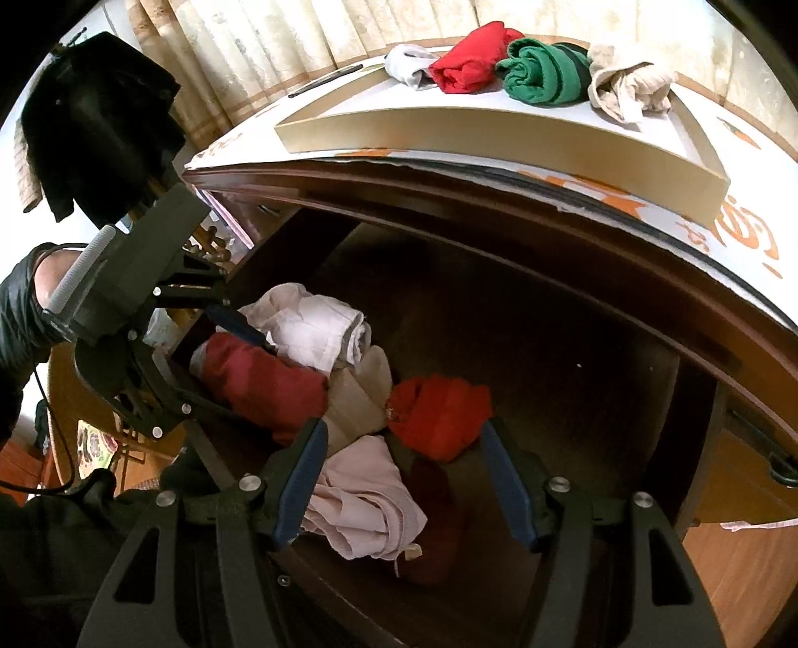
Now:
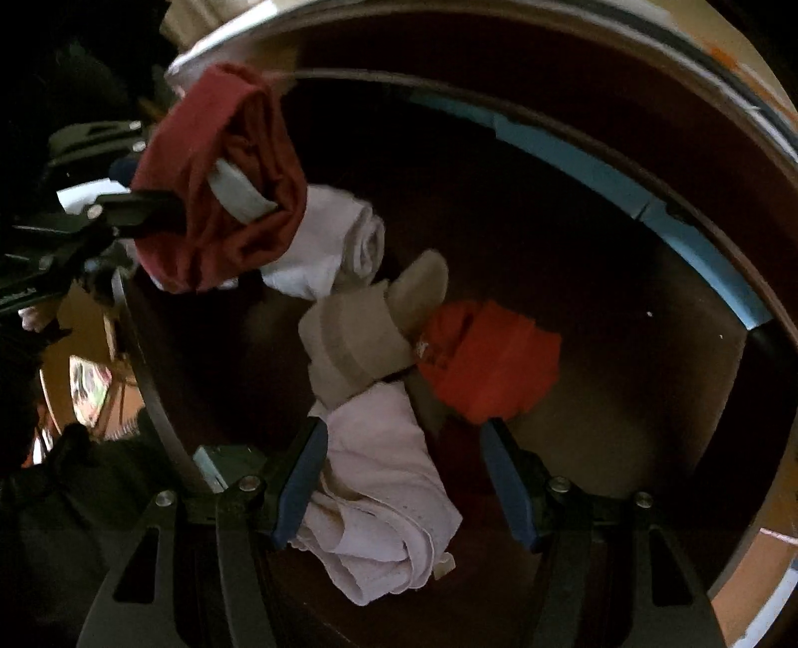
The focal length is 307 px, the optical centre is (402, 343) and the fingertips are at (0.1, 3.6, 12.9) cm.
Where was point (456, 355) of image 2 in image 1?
[412, 412]
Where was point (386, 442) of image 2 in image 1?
[371, 473]
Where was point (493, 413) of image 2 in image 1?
[444, 447]
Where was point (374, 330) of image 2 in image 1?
[358, 400]
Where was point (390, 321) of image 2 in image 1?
[365, 394]
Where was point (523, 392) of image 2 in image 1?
[465, 430]
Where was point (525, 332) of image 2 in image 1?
[461, 389]
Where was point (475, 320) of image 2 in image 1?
[423, 387]
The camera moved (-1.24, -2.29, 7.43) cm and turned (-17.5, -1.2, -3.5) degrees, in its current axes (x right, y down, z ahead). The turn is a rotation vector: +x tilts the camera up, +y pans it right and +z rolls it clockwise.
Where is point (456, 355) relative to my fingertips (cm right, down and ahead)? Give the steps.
In image 1: (412, 412)
Lens distortion: small
With the camera's turn undone = (412, 412) rotated by (17.5, 1.2, 3.5) degrees = (417, 318)
Parallax in x = 417 - 456 = -39 px
Pixels from centre = 417 - 402 = 15 px
Depth = (focal length · move right - pixels from centre · move ahead) / parallax = (307 · (-1.24) - 15 · 7.43) / (-39) = (-380.68 - 111.45) / (-39) = -492.13 / (-39) = 12.6 cm
Right of the camera = (x - centre x) · depth / focal length = (456 - 402) · 12.6 / 307 = 2.2 cm
Down from the camera = (y - centre y) · depth / focal length = (355 - 343) · 12.6 / 307 = 0.5 cm
From the fingertips = (right, down, depth) - fingertips = (2.2, 0.5, 12.6) - (0.1, 3.6, 12.9) = (2.1, -3.1, -0.3) cm
Between the fingers? no
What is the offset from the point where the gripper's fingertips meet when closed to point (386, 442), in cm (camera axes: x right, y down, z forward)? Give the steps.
In image 1: (371, 473)
Lens distortion: too large to triangulate
Depth ≈ 13.0 cm
Right of the camera ≈ -0.7 cm
Down from the camera ≈ 4.4 cm
From the fingertips = (right, down, depth) - fingertips = (-0.7, 4.4, 13.0) - (0.1, 3.6, 12.9) = (-0.8, 0.8, 0.1) cm
Between the fingers? yes
